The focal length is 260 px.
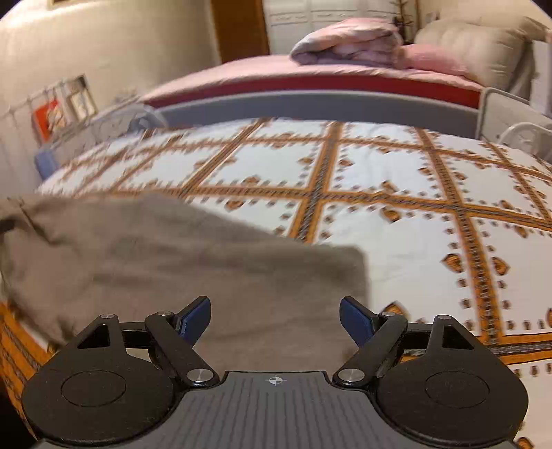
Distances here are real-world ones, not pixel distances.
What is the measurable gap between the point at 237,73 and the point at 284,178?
1.145m

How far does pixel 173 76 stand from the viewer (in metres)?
2.796

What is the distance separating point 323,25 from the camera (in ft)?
8.483

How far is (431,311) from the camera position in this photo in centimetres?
18.3

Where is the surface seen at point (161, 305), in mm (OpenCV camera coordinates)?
(-108, 62, 218)

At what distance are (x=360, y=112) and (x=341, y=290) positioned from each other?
985 mm

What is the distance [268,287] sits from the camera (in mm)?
222

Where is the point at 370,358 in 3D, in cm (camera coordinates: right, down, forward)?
(2.7, 3.4, 6.4)

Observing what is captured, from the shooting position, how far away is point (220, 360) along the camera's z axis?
179 mm

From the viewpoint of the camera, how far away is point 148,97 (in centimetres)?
120.4

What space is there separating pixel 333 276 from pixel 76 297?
0.958 ft

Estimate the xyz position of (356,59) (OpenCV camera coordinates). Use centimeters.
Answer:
(38.6, -86.6, 97.1)

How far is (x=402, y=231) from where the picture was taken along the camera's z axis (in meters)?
0.258

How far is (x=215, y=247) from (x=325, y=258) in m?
0.112

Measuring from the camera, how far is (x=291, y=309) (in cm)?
20.4

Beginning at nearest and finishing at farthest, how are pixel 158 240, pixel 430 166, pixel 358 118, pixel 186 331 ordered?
1. pixel 186 331
2. pixel 158 240
3. pixel 430 166
4. pixel 358 118

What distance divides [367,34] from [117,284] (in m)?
1.298

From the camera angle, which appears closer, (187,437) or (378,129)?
(187,437)

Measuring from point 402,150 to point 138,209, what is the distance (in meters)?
0.447

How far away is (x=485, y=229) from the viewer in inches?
9.38

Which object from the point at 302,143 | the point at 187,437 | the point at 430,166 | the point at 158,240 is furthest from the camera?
the point at 302,143

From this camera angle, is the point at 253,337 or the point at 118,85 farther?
the point at 118,85

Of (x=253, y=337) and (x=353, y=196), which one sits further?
(x=353, y=196)
